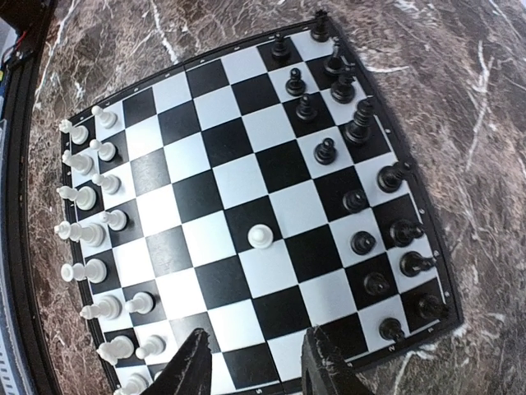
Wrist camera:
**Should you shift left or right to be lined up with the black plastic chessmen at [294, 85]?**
right

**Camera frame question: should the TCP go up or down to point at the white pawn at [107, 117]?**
up

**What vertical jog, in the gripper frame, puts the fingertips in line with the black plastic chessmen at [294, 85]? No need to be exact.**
0.08 m up

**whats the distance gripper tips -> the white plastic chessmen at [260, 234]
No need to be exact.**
~0.09 m

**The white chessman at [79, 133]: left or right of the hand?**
left

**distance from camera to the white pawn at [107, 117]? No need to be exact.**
~0.21 m

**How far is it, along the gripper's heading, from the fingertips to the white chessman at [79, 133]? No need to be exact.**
~0.16 m

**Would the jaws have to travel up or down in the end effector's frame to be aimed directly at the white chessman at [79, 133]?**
up

